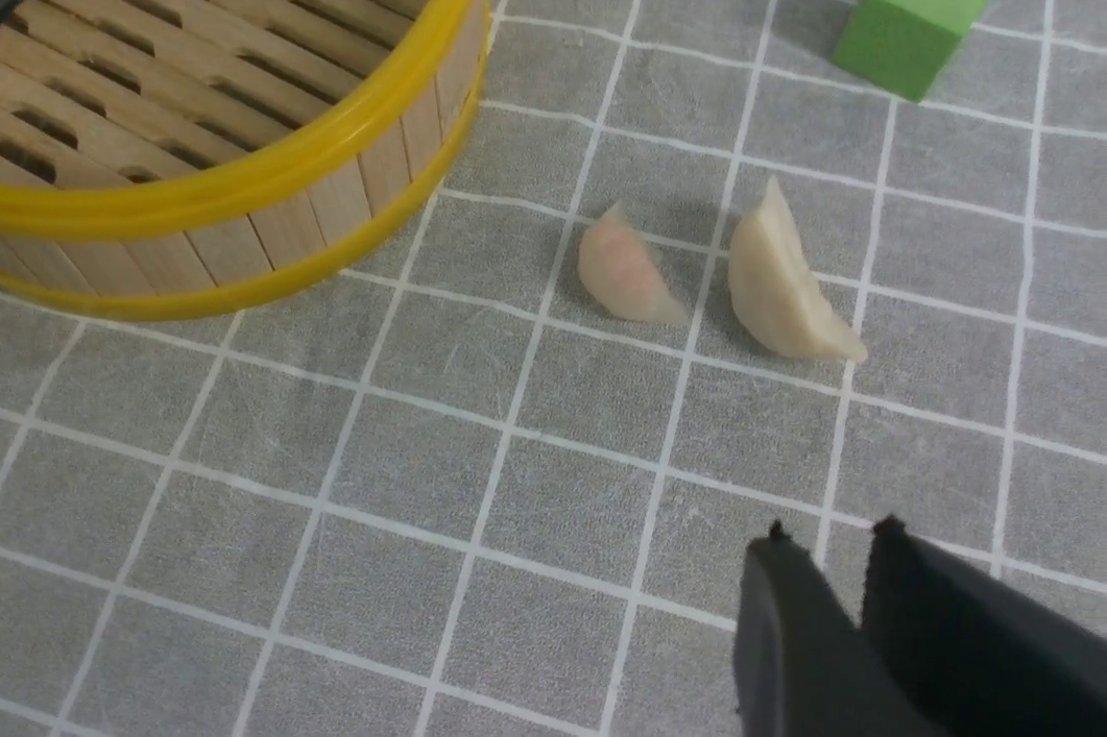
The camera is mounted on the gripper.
More than 0.05 m wide: is that true of the pinkish dumpling @ x=622, y=279?
No.
how far away is the pinkish dumpling @ x=622, y=279 from the camera in this shot
0.298 m.
Estimate the physical length of the pinkish dumpling @ x=622, y=279 from the picture.
0.036 m.
